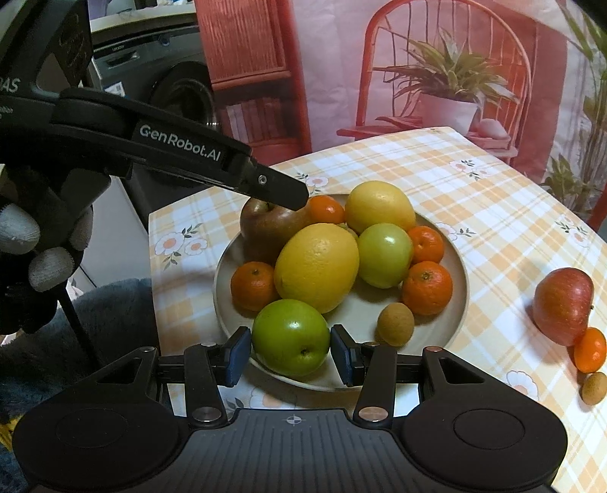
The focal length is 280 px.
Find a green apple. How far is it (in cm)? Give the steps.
Location: (289, 334)
Opposite edges: (290, 299), (290, 376)
Size in the image = 376 - 299 = 77 px
Actual size ~ 3.9 cm
Depth = focal length * actual size / size in the image = 280 * 3.9 / 77 = 14.2 cm
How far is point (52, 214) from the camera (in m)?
0.10
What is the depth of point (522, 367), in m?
0.15
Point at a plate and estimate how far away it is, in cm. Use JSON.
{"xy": [361, 307], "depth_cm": 20.8}
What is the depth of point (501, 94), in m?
0.41
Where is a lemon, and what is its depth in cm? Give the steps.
Location: (317, 266)
Opposite edges: (282, 250), (354, 279)
Size in the image = sqrt((354 - 282)**2 + (279 - 250)**2) = 78 px
Actual size ~ 5.1 cm
Depth = focal length * actual size / size in the image = 280 * 5.1 / 78 = 18.3 cm
